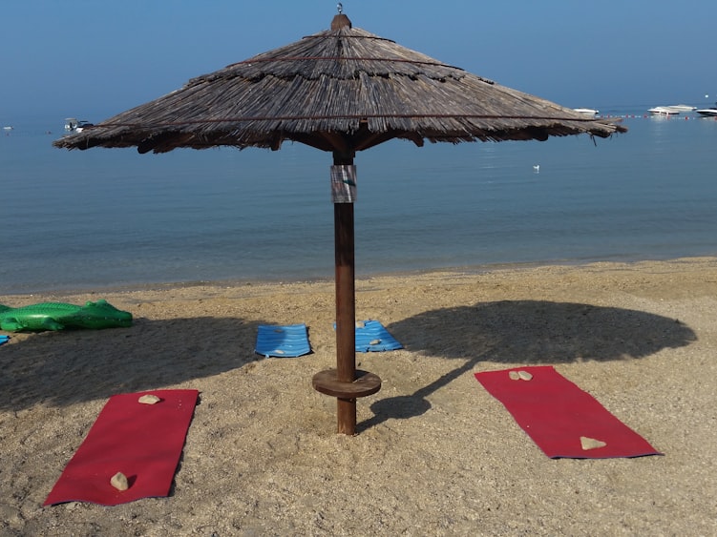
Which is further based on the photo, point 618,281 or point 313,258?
point 313,258

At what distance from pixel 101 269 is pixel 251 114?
10965 mm

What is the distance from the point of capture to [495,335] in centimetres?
746

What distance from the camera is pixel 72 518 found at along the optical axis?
399cm

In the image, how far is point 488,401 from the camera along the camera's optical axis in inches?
223

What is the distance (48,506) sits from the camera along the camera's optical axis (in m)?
4.11

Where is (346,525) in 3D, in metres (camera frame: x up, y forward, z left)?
(-1.41, 3.94, 0.07)

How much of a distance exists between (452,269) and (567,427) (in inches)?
339

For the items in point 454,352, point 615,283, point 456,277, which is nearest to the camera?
point 454,352

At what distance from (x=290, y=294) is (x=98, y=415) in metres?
5.57

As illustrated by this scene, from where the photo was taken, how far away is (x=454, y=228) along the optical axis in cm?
1799

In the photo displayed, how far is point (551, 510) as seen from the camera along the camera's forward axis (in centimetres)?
405

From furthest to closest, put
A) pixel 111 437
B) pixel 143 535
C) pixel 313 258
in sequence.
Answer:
pixel 313 258 → pixel 111 437 → pixel 143 535

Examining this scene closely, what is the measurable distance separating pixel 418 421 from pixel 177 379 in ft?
7.41

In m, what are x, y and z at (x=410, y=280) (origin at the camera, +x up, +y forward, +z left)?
(-0.21, 12.01, -0.86)

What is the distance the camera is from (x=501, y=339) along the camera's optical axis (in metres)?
7.32

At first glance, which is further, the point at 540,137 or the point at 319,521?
the point at 540,137

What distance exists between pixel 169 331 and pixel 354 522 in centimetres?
458

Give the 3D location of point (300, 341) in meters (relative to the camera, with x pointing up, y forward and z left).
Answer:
(-0.75, 7.32, 0.59)

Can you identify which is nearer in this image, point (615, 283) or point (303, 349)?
point (303, 349)

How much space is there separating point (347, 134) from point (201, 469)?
2.34m

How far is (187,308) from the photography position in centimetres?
925

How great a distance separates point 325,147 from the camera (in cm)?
486
